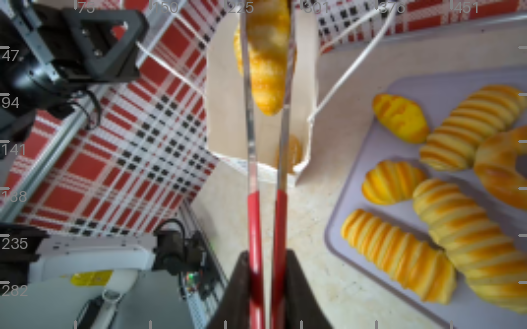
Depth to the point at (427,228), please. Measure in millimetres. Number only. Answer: 274
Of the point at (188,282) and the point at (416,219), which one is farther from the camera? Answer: point at (188,282)
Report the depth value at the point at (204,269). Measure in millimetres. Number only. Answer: 520
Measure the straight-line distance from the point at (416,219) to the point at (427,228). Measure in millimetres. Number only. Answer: 16
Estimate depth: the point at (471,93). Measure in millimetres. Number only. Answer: 317
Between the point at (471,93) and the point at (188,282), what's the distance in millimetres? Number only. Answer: 753
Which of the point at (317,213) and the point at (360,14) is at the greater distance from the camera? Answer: point at (360,14)
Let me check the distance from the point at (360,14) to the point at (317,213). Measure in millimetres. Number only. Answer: 547
